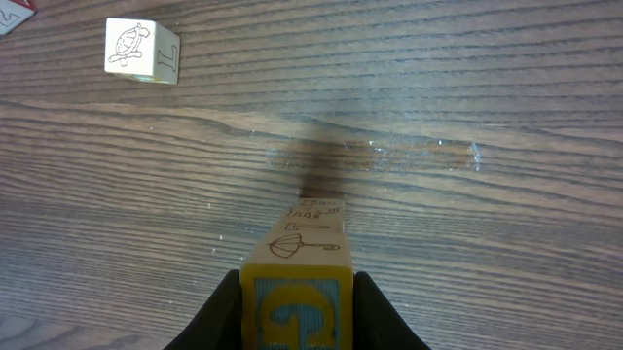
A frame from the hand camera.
(1) Q: lateral offset of the yellow-edged wooden cube from the end effector's fingertips. Use a full sentence.
Solution: The arm's lateral step to align the jaws with the yellow-edged wooden cube is 0.3 cm left.
(2) How far should the hand move laterally to line up with the turtle drawing? Use a full sentence.
Solution: Taken left-right from the claw, the turtle drawing is located 10.3 cm left.
(3) Along the line the hand is pointing, how far ahead of the fingertips does the turtle drawing lie? Use a full sentence.
Solution: The approach depth from the fingertips to the turtle drawing is about 12.0 cm.
(4) Check the wrist cam and decide if the hand goes up or down to aim at the turtle drawing. Use a full sentence.
Solution: In the camera picture, the jaws need to travel toward the turtle drawing by going up.
(5) How much up or down, in gripper terms, separates the jaws' aim from the yellow-edged wooden cube? Use a full sentence.
Solution: In the gripper's frame, the yellow-edged wooden cube sits relative to its pointing line, up or down, at 1.5 cm up.
